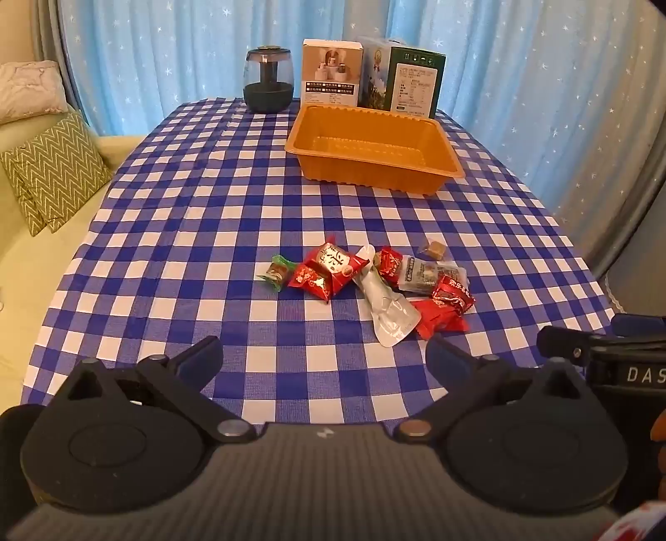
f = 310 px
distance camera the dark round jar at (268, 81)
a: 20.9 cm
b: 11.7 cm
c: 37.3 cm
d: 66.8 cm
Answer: d: 66.8 cm
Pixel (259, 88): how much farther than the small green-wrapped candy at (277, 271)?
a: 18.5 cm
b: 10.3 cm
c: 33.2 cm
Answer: c: 33.2 cm
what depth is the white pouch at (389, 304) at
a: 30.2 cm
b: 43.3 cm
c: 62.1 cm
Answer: a: 30.2 cm
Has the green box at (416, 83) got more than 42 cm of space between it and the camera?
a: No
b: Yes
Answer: b: Yes
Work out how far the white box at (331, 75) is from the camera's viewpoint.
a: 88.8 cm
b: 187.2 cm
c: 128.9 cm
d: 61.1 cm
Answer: d: 61.1 cm
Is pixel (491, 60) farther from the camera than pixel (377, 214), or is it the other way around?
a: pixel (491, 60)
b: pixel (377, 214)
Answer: a: pixel (491, 60)
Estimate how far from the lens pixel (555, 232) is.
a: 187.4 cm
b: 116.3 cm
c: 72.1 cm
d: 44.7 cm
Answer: d: 44.7 cm
